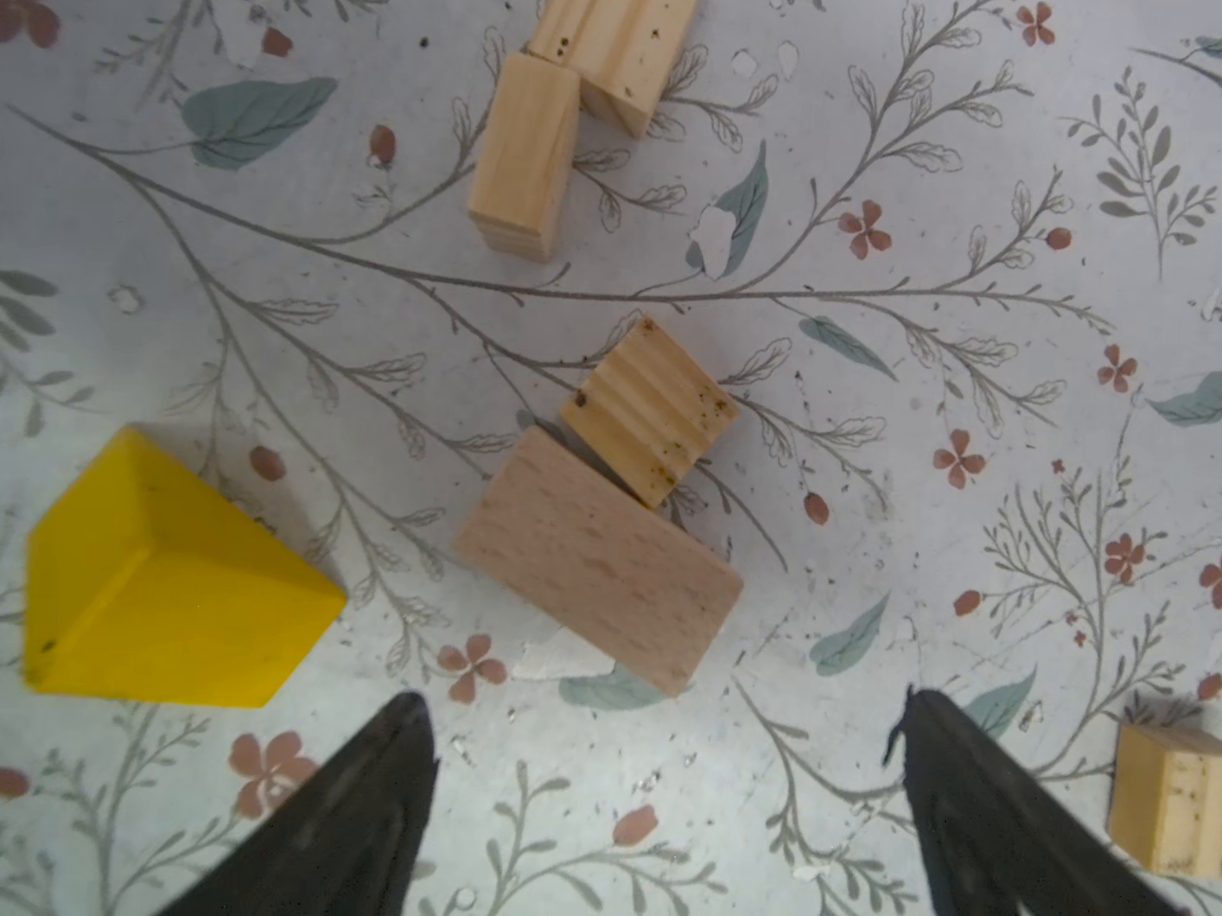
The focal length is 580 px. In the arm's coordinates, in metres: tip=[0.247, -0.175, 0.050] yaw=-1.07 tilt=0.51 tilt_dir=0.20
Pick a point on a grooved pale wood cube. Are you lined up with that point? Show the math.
Grooved pale wood cube: at (1180, 817)
Where the gripper would land: (642, 642)
Error right in the image ≈ 0.140 m
Error up in the image ≈ -0.050 m
Image right, in the arm's axes = (cos(yaw), sin(yaw)) = (cos(-1.07), sin(-1.07)) = (0.480, -0.877)
Image up, in the arm's axes = (-sin(yaw), cos(yaw)) = (0.877, 0.480)
Move = error right · image right + error up · image up = 0.140 · (0.480, -0.877) + (-0.050) · (0.877, 0.480) = (0.023, -0.147) m
Target = tip + move = (0.247, -0.175) + (0.023, -0.147) = (0.270, -0.322) m
Length of the move = √(0.023² + (-0.147)²) = 0.149 m
Lined up (within 0.02 m)? 0.149 ≥ 0.02, so no
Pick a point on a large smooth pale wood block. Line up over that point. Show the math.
Large smooth pale wood block: at (598, 561)
Where the gripper would land: (642, 642)
Error right in the image ≈ -0.010 m
Error up in the image ≈ 0.018 m
Image right, in the arm's axes = (cos(yaw), sin(yaw)) = (cos(-1.07), sin(-1.07)) = (0.480, -0.877)
Image up, in the arm's axes = (-sin(yaw), cos(yaw)) = (0.877, 0.480)
Move = error right · image right + error up · image up = -0.010 · (0.480, -0.877) + 0.018 · (0.877, 0.480) = (0.011, 0.017) m
Target = tip + move = (0.247, -0.175) + (0.011, 0.017) = (0.258, -0.158) m
Length of the move = √(0.011² + 0.017²) = 0.02025 m
Already lined up (within 0.02 m)? 0.02025 ≥ 0.02, so no
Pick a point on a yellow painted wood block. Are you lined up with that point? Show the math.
Yellow painted wood block: at (172, 604)
Where the gripper would land: (642, 642)
Error right in the image ≈ -0.086 m
Error up in the image ≈ 0.016 m
Image right, in the arm's axes = (cos(yaw), sin(yaw)) = (cos(-1.07), sin(-1.07)) = (0.480, -0.877)
Image up, in the arm's axes = (-sin(yaw), cos(yaw)) = (0.877, 0.480)
Move = error right · image right + error up · image up = -0.086 · (0.480, -0.877) + 0.016 · (0.877, 0.480) = (-0.027, 0.083) m
Target = tip + move = (0.247, -0.175) + (-0.027, 0.083) = (0.220, -0.092) m
Length of the move = √((-0.027)² + 0.083²) = 0.087 m
Lined up (within 0.02 m)? 0.087 ≥ 0.02, so no
